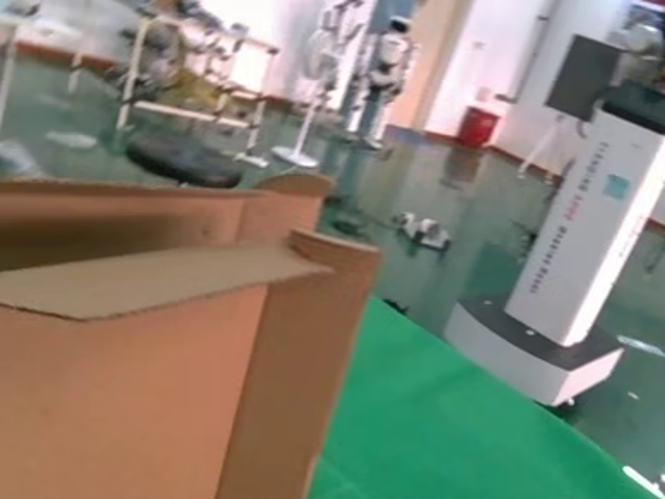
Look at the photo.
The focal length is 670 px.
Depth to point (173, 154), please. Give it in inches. Roughly 74.0 in from the viewpoint.
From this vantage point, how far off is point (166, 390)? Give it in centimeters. Depth: 30.2 cm.
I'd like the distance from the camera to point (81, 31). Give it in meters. I'd estimate 4.903 m.
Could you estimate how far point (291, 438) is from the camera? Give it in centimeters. 35.9 cm.
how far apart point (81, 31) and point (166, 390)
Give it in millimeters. Around 5141 mm.
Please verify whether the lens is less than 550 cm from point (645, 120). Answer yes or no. Yes.
